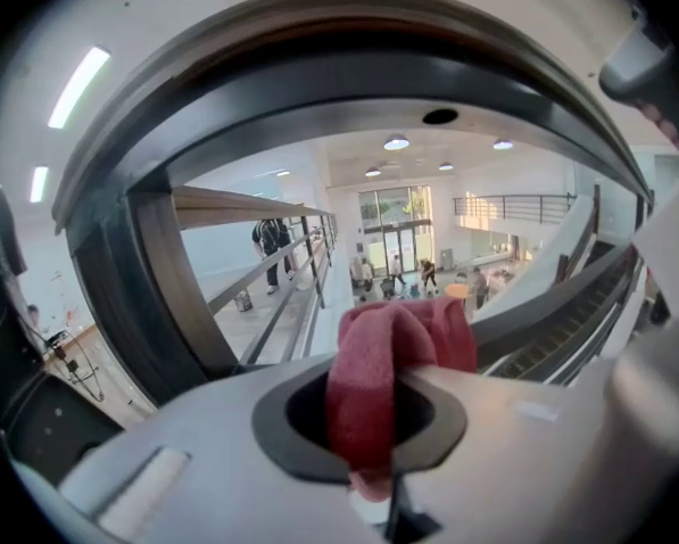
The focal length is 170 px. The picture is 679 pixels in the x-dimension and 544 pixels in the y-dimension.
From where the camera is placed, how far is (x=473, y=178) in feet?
17.485

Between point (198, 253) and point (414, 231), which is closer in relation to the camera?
point (198, 253)

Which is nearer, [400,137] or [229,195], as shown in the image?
[229,195]

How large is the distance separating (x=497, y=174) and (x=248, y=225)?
8350 mm

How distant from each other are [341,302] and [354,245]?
6357 mm

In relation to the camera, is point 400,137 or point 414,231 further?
point 414,231

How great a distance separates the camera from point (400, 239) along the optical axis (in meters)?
7.902

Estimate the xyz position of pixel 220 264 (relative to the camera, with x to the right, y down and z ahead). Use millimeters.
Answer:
(-3713, -213, 4764)

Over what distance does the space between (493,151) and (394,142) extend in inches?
175.56

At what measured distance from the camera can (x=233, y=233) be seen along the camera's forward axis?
14.680 ft

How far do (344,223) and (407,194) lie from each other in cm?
332.6

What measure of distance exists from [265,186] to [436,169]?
6952 mm

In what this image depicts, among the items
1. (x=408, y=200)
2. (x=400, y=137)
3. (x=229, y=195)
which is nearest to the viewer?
(x=229, y=195)

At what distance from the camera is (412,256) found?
819.2 cm

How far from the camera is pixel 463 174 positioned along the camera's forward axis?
5858 mm

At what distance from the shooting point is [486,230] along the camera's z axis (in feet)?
17.467

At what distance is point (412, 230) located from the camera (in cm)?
776.7

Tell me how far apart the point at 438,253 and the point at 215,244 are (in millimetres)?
9388

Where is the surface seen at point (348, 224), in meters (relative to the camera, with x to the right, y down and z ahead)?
(0.398, -2.128, 7.499)

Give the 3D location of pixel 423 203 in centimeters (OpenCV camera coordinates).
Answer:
(400.9, -331.1, 729.3)

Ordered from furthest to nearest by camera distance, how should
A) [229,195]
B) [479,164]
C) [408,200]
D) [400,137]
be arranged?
[408,200]
[479,164]
[400,137]
[229,195]

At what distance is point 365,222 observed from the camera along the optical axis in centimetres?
756.1

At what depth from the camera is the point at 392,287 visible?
18.333 ft
